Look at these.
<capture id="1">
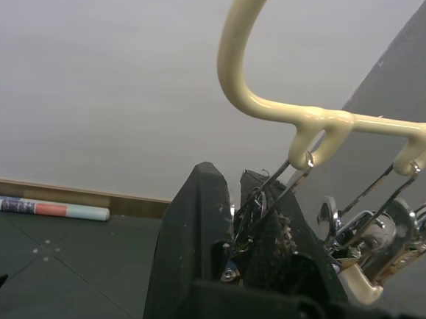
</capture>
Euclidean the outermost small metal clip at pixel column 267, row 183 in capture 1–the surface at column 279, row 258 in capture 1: 2.5 centimetres
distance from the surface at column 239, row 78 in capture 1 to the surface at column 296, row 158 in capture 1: 3.1 centimetres
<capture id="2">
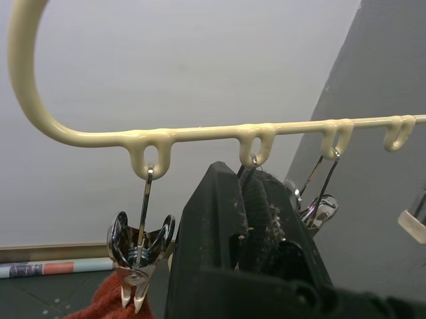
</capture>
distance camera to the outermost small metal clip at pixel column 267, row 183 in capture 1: 8.7 centimetres
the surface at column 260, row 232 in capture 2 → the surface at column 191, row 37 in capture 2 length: 69.9 centimetres
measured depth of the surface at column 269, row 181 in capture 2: 8.2 centimetres
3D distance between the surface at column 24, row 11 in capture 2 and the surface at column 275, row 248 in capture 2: 9.2 centimetres
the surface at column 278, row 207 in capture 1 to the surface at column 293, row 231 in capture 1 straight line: 0.9 centimetres
